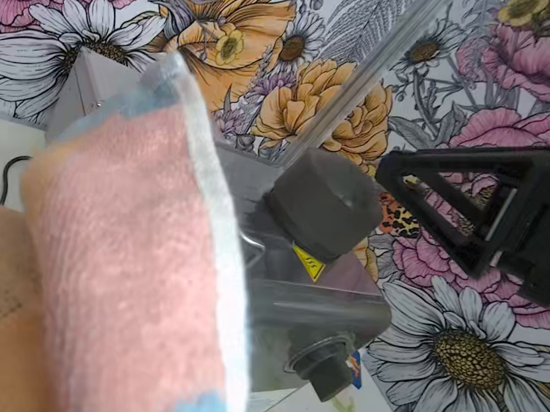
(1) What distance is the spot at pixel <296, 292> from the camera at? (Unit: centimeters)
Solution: 27.7 cm.
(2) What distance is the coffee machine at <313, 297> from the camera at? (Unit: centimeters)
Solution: 28.8 cm.
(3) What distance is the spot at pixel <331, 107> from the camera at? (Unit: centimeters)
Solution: 105.3 cm.
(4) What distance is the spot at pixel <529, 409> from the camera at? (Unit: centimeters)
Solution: 77.7 cm.
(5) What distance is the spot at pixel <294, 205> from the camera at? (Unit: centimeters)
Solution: 33.1 cm.
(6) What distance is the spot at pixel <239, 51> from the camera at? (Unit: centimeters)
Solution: 82.0 cm.
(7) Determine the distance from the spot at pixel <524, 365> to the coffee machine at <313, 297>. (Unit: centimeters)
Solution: 63.4 cm.
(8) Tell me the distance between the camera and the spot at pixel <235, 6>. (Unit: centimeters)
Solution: 75.0 cm.
